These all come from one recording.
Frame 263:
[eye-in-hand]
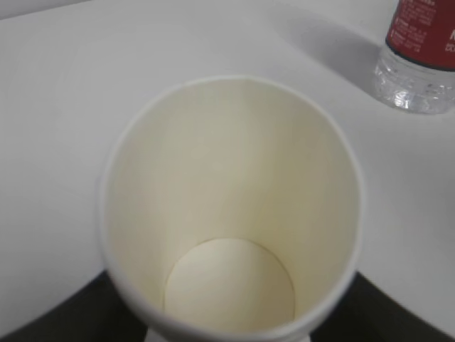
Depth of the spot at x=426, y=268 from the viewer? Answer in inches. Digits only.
6.0
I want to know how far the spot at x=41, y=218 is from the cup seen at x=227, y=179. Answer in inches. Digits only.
3.9
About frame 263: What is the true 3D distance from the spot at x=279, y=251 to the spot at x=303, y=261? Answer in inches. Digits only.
1.2
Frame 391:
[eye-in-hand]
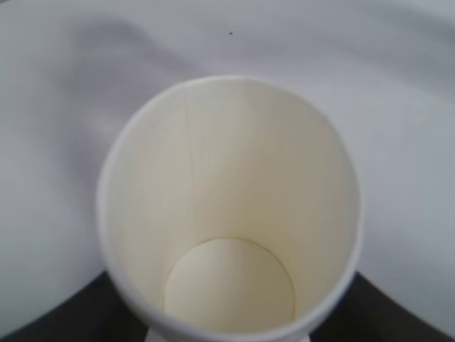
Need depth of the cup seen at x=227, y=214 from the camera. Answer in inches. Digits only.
6.1
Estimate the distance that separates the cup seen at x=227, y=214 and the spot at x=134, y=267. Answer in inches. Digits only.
2.6
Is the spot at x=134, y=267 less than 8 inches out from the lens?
yep
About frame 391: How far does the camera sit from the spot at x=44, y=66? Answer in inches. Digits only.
11.6
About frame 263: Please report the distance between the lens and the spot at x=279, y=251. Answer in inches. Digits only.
5.9
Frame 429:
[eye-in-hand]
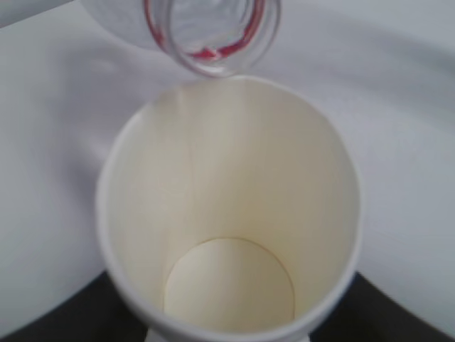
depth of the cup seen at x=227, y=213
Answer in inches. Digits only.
6.2
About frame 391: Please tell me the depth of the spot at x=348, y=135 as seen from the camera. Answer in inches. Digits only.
10.1
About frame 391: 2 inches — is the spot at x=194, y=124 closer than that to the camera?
nope
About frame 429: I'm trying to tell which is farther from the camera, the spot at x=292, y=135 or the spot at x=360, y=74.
spot at x=360, y=74
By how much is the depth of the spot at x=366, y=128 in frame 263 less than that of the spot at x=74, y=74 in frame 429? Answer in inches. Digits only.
3.8
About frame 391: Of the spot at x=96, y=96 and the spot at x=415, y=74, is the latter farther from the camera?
yep
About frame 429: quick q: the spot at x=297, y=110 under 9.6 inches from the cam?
yep
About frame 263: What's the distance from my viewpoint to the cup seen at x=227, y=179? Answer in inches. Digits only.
5.3
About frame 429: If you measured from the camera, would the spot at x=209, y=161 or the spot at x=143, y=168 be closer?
spot at x=143, y=168
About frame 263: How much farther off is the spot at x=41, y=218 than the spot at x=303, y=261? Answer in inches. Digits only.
2.0
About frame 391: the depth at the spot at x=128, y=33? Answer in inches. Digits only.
13.2
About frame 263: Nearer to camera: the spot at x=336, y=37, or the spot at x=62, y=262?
spot at x=62, y=262
